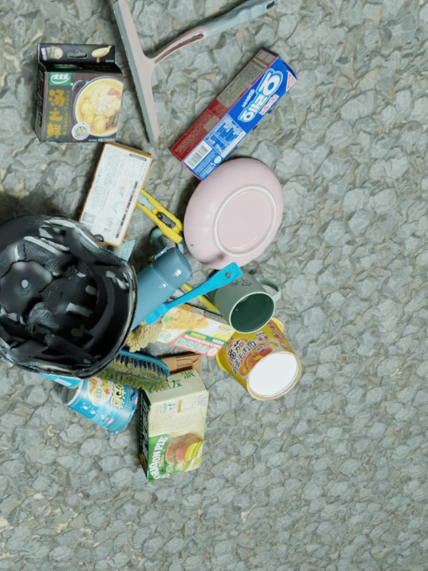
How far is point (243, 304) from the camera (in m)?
1.21
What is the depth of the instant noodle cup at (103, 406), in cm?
128.4
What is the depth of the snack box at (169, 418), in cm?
136.4
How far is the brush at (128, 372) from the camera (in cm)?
127.0
